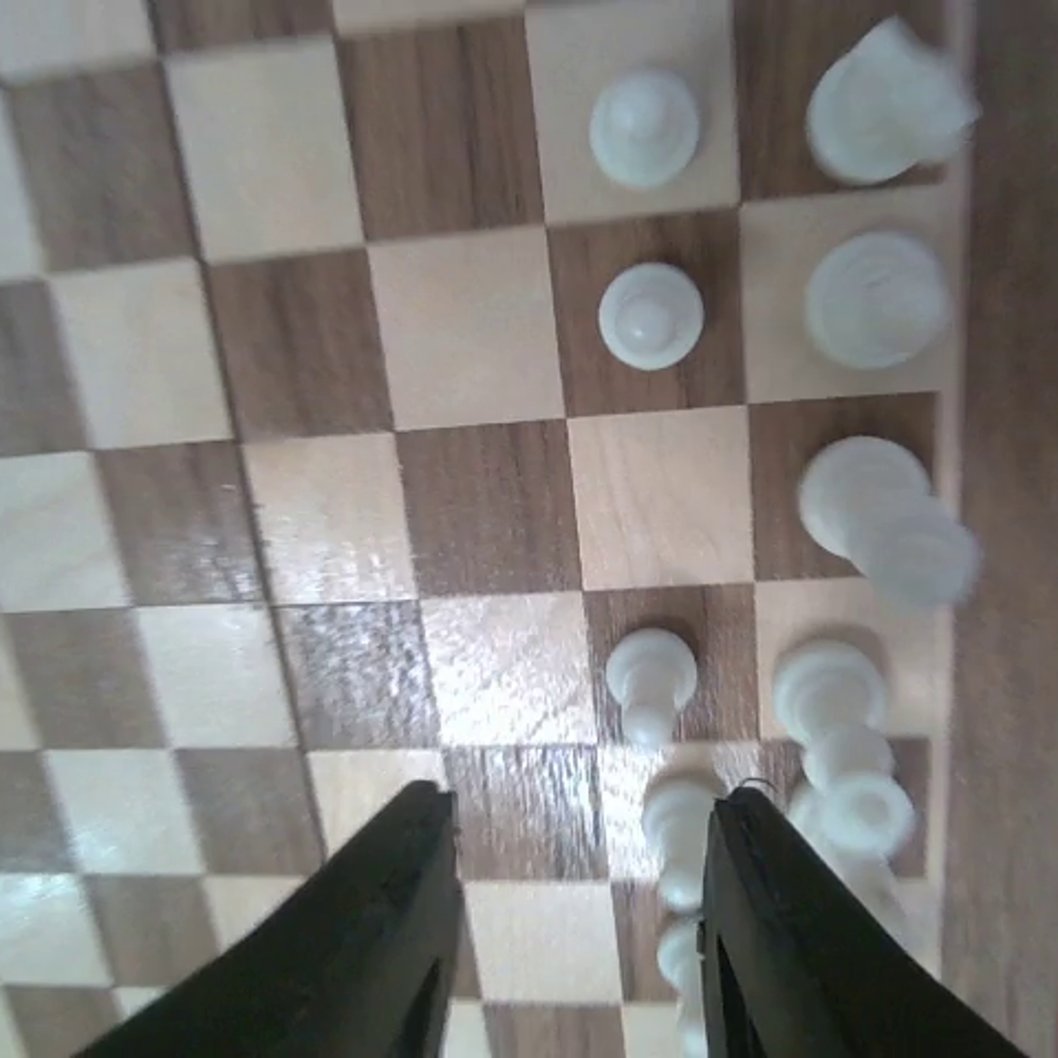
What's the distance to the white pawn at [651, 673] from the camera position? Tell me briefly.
The depth of the white pawn at [651, 673] is 15.0 cm.
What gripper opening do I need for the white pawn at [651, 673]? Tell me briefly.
For the white pawn at [651, 673], the width is 1.5 cm.
